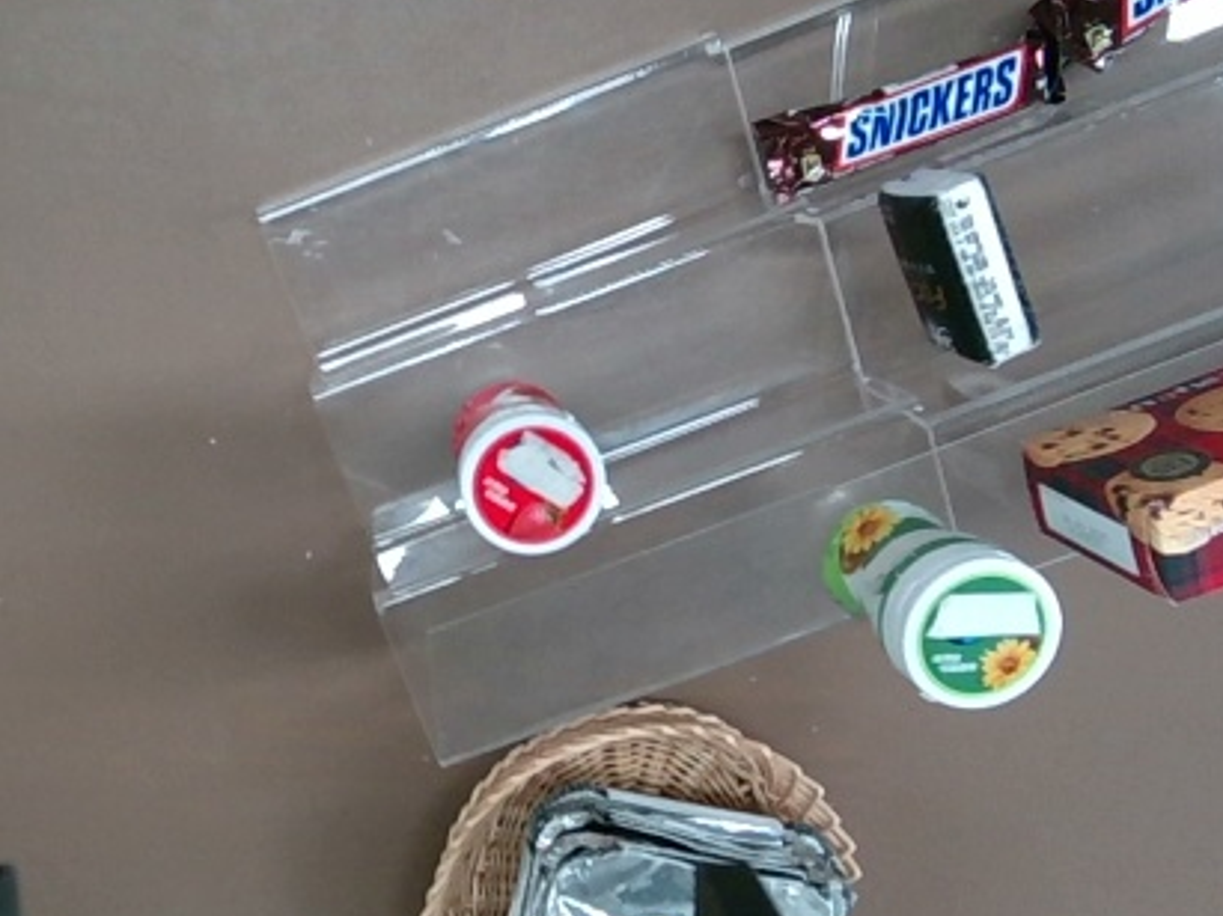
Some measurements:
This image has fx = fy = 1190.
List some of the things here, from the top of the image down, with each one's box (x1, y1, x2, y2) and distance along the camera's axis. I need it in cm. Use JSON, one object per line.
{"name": "chocolate candy bar", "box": [753, 33, 1059, 199], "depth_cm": 50.1}
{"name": "small black box", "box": [878, 170, 1039, 366], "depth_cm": 43.8}
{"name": "red and white container", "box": [452, 381, 607, 556], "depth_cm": 41.0}
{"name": "green and white container", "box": [824, 500, 1062, 711], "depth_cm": 36.8}

